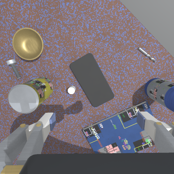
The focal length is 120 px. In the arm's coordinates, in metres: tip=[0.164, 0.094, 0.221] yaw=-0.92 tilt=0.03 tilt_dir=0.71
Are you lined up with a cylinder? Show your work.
Cylinder: pixel (71, 89)
Spot straight below the gripper: (91, 83)
Gap right in the picture ≈ -0.057 m
Gap up in the picture ≈ -0.017 m
Picture right, in the arm's axes = (cos(yaw), sin(yaw)) = (cos(-0.92), sin(-0.92)) = (0.606, -0.796)
Picture up, in the arm's axes = (-sin(yaw), cos(yaw)) = (0.796, 0.606)
Move = gap right × picture right + gap up × picture up = -0.057 × (0.606, -0.796) + (-0.017) × (0.796, 0.606) = (-0.048, 0.035) m
Target = tip + move = (0.164, 0.094) + (-0.048, 0.035) = (0.116, 0.129) m
Distance to move = √((-0.048)² + 0.035²) = 0.059 m
Lined up (within 0.02 m)? 0.059 ≥ 0.02, so no
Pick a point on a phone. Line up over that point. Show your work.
Phone: pixel (92, 80)
Spot straight below the gripper: (91, 83)
Gap right in the picture ≈ 0.004 m
Gap up in the picture ≈ 0.008 m
Picture right, in the arm's axes = (cos(yaw), sin(yaw)) = (cos(-0.92), sin(-0.92)) = (0.606, -0.796)
Picture up, in the arm's axes = (-sin(yaw), cos(yaw)) = (0.796, 0.606)
Move = gap right × picture right + gap up × picture up = 0.004 × (0.606, -0.796) + 0.008 × (0.796, 0.606) = (0.009, 0.002) m
Target = tip + move = (0.164, 0.094) + (0.009, 0.002) = (0.173, 0.096) m
Distance to move = √(0.009² + 0.002²) = 0.009 m
Lined up before moving (within 0.02 m)? 0.009 < 0.02, so yes
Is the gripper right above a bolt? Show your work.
Bolt: pixel (14, 67)
Spot straight below the gripper: (91, 83)
Gap right in the picture ≈ -0.220 m
Gap up in the picture ≈ 0.049 m
Picture right, in the arm's axes = (cos(yaw), sin(yaw)) = (cos(-0.92), sin(-0.92)) = (0.606, -0.796)
Picture up, in the arm's axes = (-sin(yaw), cos(yaw)) = (0.796, 0.606)
Move = gap right × picture right + gap up × picture up = -0.220 × (0.606, -0.796) + 0.049 × (0.796, 0.606) = (-0.094, 0.205) m
Target = tip + move = (0.164, 0.094) + (-0.094, 0.205) = (0.070, 0.299) m
Distance to move = √((-0.094)² + 0.205²) = 0.226 m
Lined up (within 0.02 m)? 0.226 ≥ 0.02, so no
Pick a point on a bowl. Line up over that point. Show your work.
Bowl: pixel (27, 43)
Spot straight below the gripper: (91, 83)
Gap right in the picture ≈ -0.178 m
Gap up in the picture ≈ 0.114 m
Picture right, in the arm's axes = (cos(yaw), sin(yaw)) = (cos(-0.92), sin(-0.92)) = (0.606, -0.796)
Picture up, in the arm's axes = (-sin(yaw), cos(yaw)) = (0.796, 0.606)
Move = gap right × picture right + gap up × picture up = -0.178 × (0.606, -0.796) + 0.114 × (0.796, 0.606) = (-0.017, 0.211) m
Target = tip + move = (0.164, 0.094) + (-0.017, 0.211) = (0.147, 0.305) m
Distance to move = √((-0.017)² + 0.211²) = 0.212 m
Lined up before moving (within 0.02 m)? 0.212 ≥ 0.02, so no
